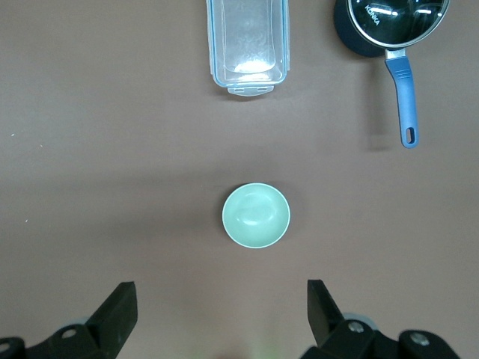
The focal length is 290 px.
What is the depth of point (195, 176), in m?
0.610
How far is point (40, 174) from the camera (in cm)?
60.1
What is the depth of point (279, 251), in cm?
64.0
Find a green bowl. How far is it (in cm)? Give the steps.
Pixel: (257, 215)
Edges: (222, 215), (290, 215)
Span in the image = 290 - 222 = 68 px
Real span: about 13.7 cm
Distance = focal length * real span / span in the image = 290 * 13.7 / 68 = 58.4 cm
